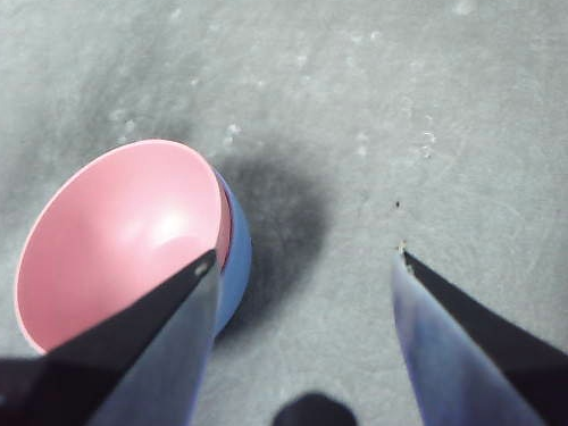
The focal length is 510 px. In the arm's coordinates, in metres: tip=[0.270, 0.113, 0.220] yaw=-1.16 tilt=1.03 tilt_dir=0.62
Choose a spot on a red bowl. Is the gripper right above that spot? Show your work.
Red bowl: at (117, 237)
Spot straight below the gripper: (425, 412)
Error right in the picture ≈ -0.210 m
Error up in the picture ≈ 0.125 m
Picture right, in the arm's axes = (cos(yaw), sin(yaw)) = (cos(-1.16), sin(-1.16)) = (0.399, -0.917)
Picture up, in the arm's axes = (-sin(yaw), cos(yaw)) = (0.917, 0.399)
Move = error right · picture right + error up · picture up = -0.210 · (0.399, -0.917) + 0.125 · (0.917, 0.399) = (0.031, 0.242) m
New position = tip + move = (0.270, 0.113) + (0.031, 0.242) = (0.301, 0.355) m
Length of the move = √(0.031² + 0.242²) = 0.244 m
Lined up (within 0.02 m)? 0.244 ≥ 0.02, so no
